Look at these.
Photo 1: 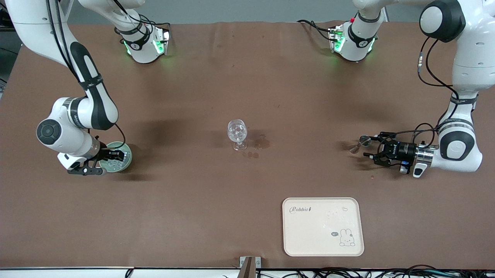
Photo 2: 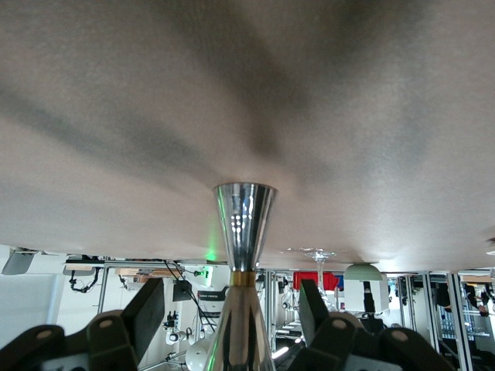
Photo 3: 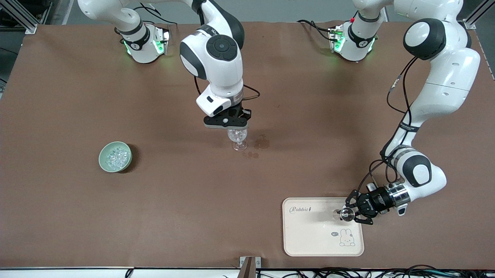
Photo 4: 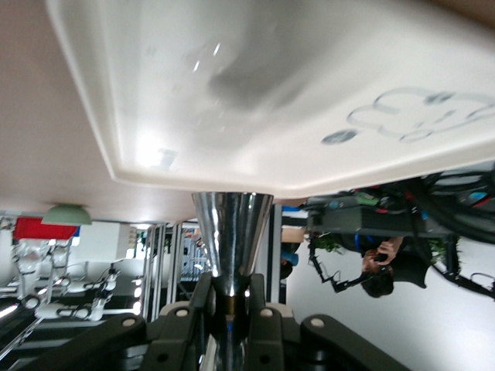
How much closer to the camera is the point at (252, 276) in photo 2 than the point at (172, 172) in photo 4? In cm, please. 14.8 cm.
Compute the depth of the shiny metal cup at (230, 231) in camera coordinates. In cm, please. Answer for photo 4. 13.1 cm.
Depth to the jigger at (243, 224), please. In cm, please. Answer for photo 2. 17.6 cm.
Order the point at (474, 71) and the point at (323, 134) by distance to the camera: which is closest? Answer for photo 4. The point at (474, 71).
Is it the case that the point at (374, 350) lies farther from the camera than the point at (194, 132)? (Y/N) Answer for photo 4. N.
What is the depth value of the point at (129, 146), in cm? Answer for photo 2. 12.4 cm.
